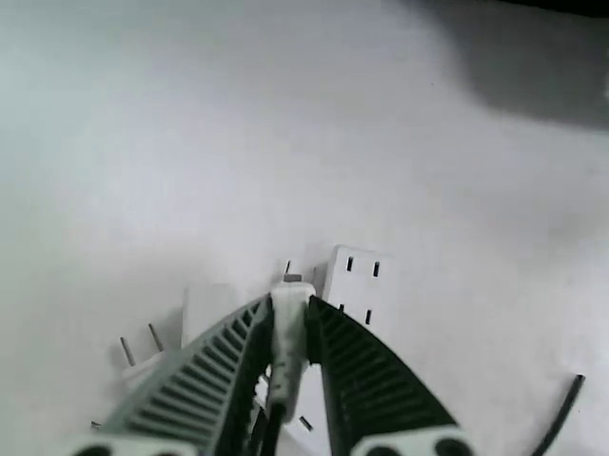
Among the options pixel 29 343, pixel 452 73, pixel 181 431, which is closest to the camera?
pixel 181 431

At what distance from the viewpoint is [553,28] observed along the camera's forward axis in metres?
0.260

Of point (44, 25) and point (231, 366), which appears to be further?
point (44, 25)

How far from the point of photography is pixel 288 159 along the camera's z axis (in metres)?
0.222

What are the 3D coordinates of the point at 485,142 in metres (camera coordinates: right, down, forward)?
(0.100, -0.043, 0.228)

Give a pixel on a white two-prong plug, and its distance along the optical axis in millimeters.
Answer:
[289, 297], 131 millimeters

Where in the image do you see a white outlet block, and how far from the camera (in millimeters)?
(359, 283), 184 millimeters

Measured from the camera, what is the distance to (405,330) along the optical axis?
0.640 feet

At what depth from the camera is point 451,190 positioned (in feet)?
0.721

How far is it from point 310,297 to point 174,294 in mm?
86

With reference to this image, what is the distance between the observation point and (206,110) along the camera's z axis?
22.9 centimetres

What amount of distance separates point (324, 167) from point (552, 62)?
5.94 inches

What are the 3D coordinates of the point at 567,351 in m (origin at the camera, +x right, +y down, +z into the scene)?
(0.124, 0.058, 0.196)

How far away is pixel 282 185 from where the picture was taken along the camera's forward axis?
21.7 cm

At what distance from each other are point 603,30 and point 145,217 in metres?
0.293

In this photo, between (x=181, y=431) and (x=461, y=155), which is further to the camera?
(x=461, y=155)

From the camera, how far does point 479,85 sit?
0.241 meters

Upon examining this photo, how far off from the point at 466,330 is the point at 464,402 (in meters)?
0.031

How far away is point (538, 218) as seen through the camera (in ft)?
0.712
